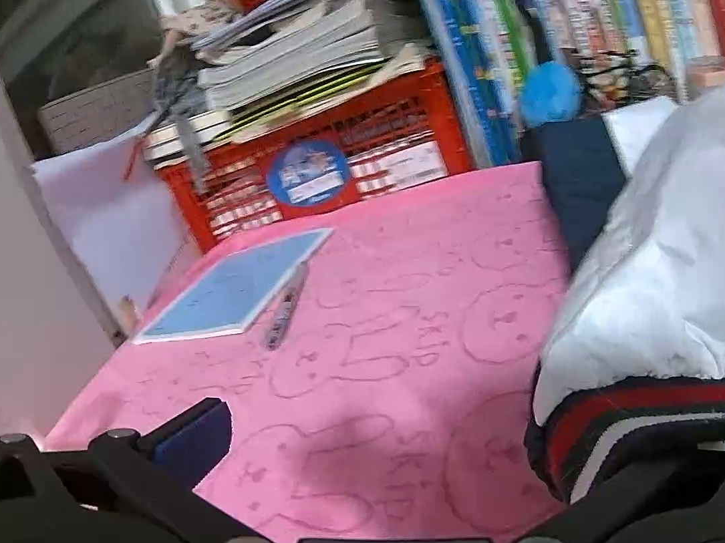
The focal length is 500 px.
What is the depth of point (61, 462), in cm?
7.7
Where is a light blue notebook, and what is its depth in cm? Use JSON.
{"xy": [238, 294], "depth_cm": 46.5}
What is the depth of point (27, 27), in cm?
41.1
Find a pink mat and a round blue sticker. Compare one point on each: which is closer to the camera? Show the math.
Pink mat: pixel (397, 318), depth ~ 32.9 cm
Round blue sticker: pixel (307, 174), depth ~ 56.4 cm
Comparison: 32.9 < 56.4
Closer to the camera: pink mat
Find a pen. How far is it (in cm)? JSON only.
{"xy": [285, 318], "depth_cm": 38.3}
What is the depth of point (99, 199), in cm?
48.2
